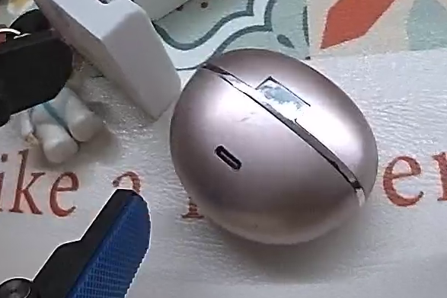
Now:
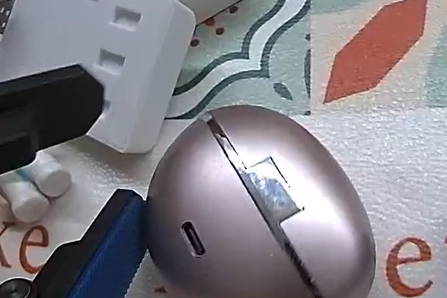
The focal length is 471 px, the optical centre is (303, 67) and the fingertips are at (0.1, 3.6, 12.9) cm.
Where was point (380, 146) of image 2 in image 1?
[371, 82]
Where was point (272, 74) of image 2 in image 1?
[275, 28]
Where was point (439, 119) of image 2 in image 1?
[419, 59]
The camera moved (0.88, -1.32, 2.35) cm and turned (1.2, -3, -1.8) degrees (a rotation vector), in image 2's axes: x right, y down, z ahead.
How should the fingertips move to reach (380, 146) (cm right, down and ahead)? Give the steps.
Same point in image 1: (371, 82)
Lens distortion: small
Corrected for the turn = (371, 82) rotated by (-1.2, 3, 1.8) degrees = (396, 95)
Shift in y = 95 - 146 = -51 px
Pixels from centre = 95 - 67 = 28 px
Depth = (focal length × move down - pixels from centre × move ahead) / shift = (471 × (-1.32) - 28 × 2.35) / (-51) = (-621.72 - 65.8) / (-51) = -687.52 / (-51) = 13.5 cm
Right of the camera = (x - centre x) × depth / focal length = (380 - 303) × 13.5 / 471 = 2.2 cm
Down from the camera = (y - centre y) × depth / focal length = (146 - 67) × 13.5 / 471 = 2.3 cm
From the fingertips = (right, down, depth) - fingertips = (2.2, 2.3, 13.5) - (0.1, 3.6, 12.9) = (2.1, -1.3, 0.6) cm
Between the fingers? maybe
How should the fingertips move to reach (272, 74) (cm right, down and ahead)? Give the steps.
Same point in image 1: (275, 28)
Lens distortion: small
Corrected for the turn = (275, 28) rotated by (-1.2, 3, 1.8) degrees = (301, 38)
Shift in y = 38 - 74 = -36 px
Pixels from centre = 38 - 67 = -29 px
Depth = (focal length × move down - pixels from centre × move ahead) / shift = (471 × (-1.32) - (-29) × 2.35) / (-36) = (-621.72 - (-68.15)) / (-36) = -553.57 / (-36) = 15.4 cm
Right of the camera = (x - centre x) × depth / focal length = (272 - 303) × 15.4 / 471 = -1.0 cm
Down from the camera = (y - centre y) × depth / focal length = (74 - 67) × 15.4 / 471 = 0.2 cm
From the fingertips = (right, down, depth) - fingertips = (-1.0, 0.2, 15.4) - (0.1, 3.6, 12.9) = (-1.1, -3.4, 2.5) cm
Between the fingers? no
